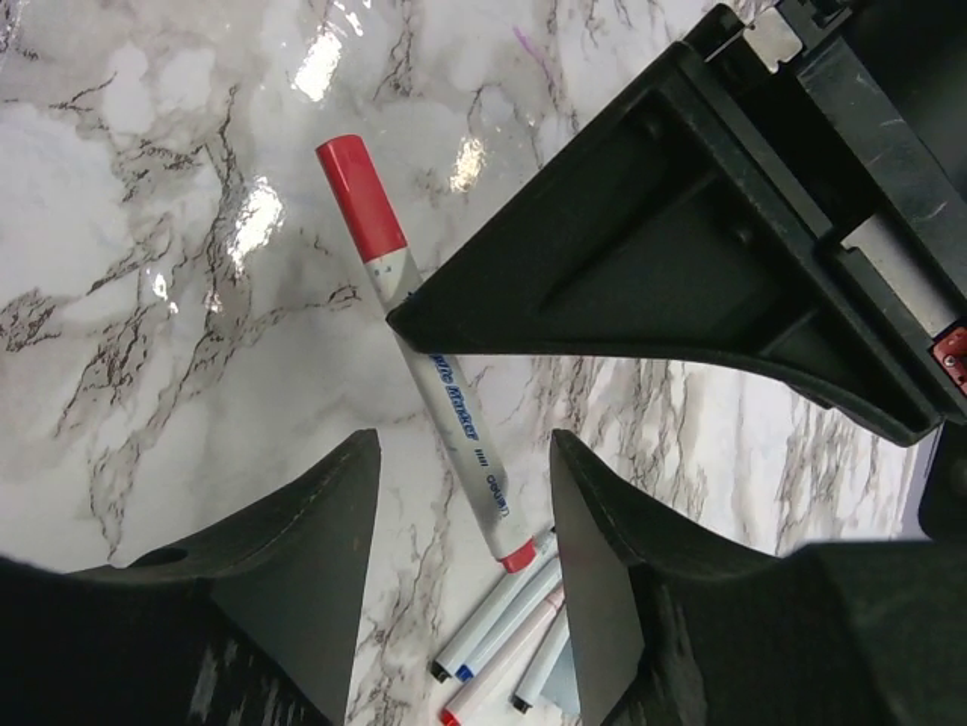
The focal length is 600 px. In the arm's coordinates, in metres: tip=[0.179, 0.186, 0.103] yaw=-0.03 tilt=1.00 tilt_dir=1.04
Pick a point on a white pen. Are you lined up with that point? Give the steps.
White pen: pixel (451, 401)
Going straight down, the gripper lands at: (452, 442)
Error right in the picture: about 0.001 m
Error up in the picture: about 0.011 m
Picture right, in the arm's axes = (cos(yaw), sin(yaw)) = (cos(-0.03), sin(-0.03)) = (1.000, -0.030)
Picture up, in the arm's axes = (-sin(yaw), cos(yaw)) = (0.030, 1.000)
Move = error right * picture right + error up * picture up = 0.001 * (1.000, -0.030) + 0.011 * (0.030, 1.000) = (0.001, 0.011) m
Target = tip + move = (0.179, 0.186) + (0.001, 0.011) = (0.180, 0.197) m
Distance to move = sqrt(0.001^2 + 0.011^2) = 0.011 m
Lined up (within 0.02 m)? 0.011 < 0.02, so yes
